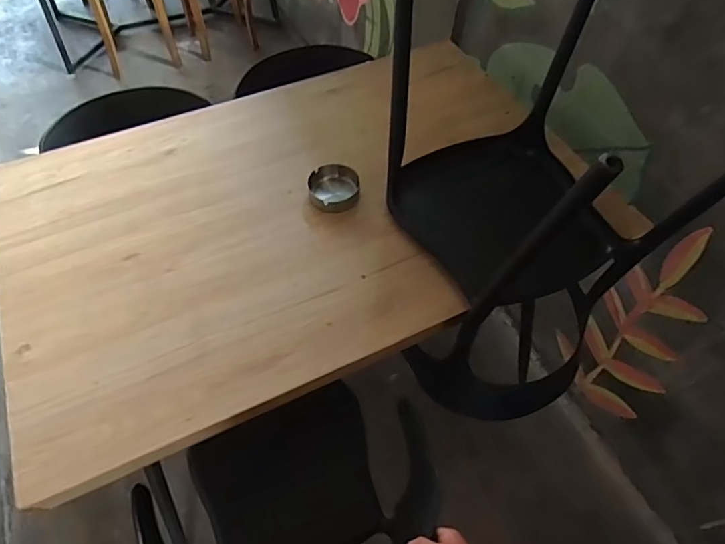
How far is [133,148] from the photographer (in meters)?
1.027

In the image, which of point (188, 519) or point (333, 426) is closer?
point (333, 426)

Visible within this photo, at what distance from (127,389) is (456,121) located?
2.832 ft

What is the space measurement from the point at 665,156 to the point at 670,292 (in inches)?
11.57

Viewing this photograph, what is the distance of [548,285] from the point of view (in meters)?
1.135

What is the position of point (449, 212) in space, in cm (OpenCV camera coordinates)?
(20.5, -14.1, 118.9)

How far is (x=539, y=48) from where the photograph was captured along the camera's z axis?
4.038 ft

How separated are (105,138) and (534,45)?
1.030m

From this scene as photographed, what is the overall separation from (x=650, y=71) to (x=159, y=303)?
3.337ft

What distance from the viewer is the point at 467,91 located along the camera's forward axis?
1.163 m

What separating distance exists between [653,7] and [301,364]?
35.59 inches

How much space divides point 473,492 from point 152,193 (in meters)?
1.093

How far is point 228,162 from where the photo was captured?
991 millimetres

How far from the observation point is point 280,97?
1129 millimetres

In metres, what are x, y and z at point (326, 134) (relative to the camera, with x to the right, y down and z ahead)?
(-0.077, -0.288, 1.039)

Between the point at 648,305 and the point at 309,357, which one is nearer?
the point at 309,357

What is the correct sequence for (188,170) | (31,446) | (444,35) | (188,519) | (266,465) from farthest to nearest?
(444,35), (188,519), (188,170), (266,465), (31,446)

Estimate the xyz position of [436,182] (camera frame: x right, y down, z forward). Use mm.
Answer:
(174, -213, 1183)

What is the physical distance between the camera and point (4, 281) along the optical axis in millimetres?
807

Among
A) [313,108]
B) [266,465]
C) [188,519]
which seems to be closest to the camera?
[266,465]

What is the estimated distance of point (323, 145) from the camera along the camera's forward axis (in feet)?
3.344

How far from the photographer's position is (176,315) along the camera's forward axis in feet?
2.614

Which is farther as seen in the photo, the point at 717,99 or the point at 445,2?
the point at 445,2
